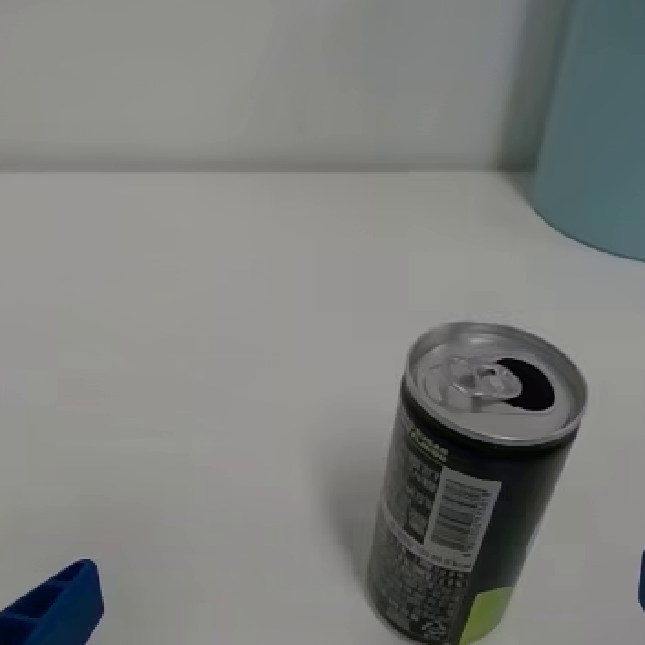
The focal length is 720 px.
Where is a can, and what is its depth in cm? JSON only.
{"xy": [479, 439], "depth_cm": 18.8}
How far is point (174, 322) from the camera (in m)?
0.376
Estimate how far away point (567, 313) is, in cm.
42.3
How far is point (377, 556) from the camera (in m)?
0.246
